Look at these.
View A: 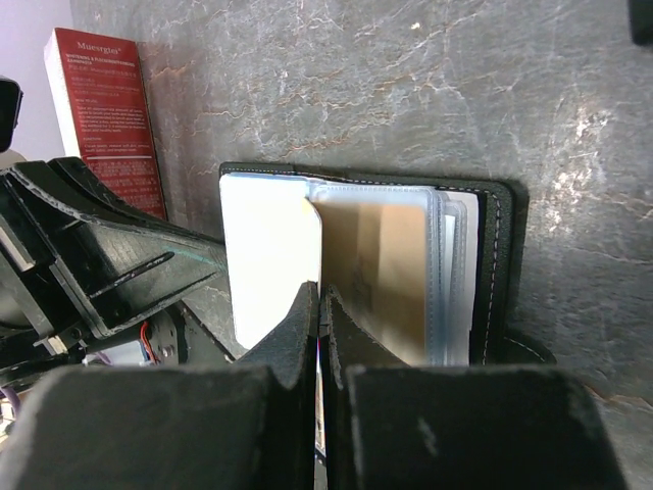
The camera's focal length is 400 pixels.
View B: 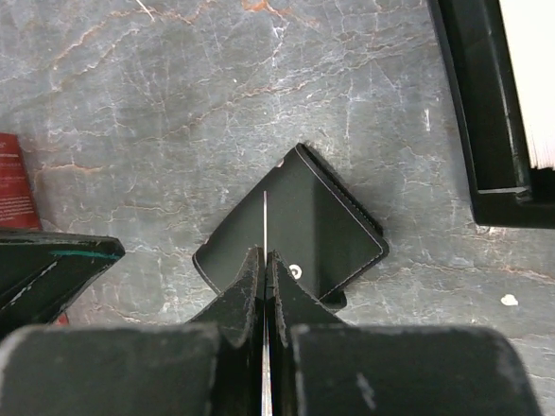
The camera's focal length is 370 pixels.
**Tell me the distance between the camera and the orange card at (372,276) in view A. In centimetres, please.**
around 14.1 cm

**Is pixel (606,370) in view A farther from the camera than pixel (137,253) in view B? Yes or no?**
no

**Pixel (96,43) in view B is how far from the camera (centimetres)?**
around 27.2 cm

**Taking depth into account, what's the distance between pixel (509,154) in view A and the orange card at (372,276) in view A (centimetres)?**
around 5.9 cm

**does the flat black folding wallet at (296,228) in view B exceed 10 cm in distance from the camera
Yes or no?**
yes

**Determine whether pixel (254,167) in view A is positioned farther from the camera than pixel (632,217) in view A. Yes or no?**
yes

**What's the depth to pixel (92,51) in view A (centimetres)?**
around 29.3 cm

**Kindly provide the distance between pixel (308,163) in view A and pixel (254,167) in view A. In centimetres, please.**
around 4.6 cm

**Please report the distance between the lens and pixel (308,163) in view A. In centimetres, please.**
around 17.3 cm

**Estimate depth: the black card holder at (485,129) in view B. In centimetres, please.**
around 15.3 cm

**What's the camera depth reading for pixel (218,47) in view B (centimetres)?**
around 23.5 cm

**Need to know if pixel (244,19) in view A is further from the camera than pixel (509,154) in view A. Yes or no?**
yes

